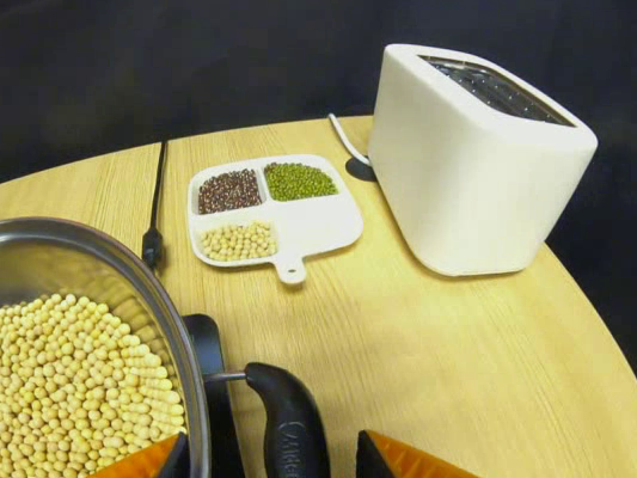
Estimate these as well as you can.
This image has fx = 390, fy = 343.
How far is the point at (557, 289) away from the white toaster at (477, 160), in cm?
Somewhere around 17.8 cm.
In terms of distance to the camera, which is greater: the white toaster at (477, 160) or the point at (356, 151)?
The point at (356, 151) is farther.
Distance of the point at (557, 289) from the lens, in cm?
Approximately 30.9 cm.
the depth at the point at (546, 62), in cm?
Approximately 59.1 cm.
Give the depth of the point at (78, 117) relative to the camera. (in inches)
Roughly 18.9 in from the viewpoint.
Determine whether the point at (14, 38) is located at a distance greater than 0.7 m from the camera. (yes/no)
No.
